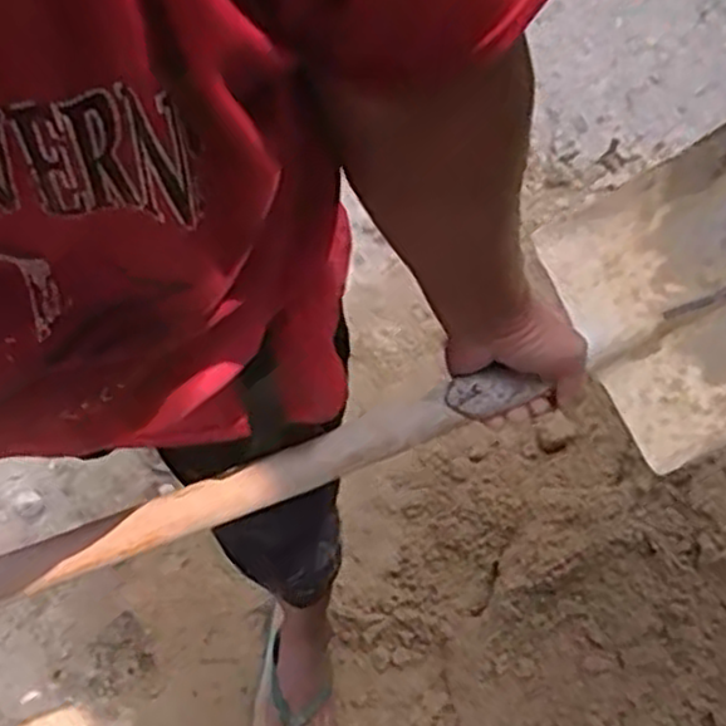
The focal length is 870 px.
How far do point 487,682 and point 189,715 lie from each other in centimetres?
44.7

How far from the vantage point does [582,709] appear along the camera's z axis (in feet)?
3.768

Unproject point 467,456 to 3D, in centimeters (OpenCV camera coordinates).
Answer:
(16.0, 15.4, 136.7)

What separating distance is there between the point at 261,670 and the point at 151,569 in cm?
23.7

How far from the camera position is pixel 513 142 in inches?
19.49

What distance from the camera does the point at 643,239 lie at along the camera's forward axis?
2.491 feet

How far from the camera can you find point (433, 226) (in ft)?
1.789

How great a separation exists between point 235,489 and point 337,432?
0.289ft

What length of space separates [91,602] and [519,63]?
1.092 meters

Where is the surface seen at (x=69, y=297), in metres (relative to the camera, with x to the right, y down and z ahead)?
(-0.116, -0.024, 0.346)

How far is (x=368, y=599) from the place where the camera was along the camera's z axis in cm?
128.8

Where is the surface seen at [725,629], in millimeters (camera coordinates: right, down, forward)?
(465, 349, 1113)

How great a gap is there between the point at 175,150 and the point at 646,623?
1084 millimetres

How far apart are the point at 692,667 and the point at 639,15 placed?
3.522 feet

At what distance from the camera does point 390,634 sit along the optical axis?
1259 millimetres

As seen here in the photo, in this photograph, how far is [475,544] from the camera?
1.308 metres

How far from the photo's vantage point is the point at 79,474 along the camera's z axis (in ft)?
4.365

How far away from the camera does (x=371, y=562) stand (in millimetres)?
1322
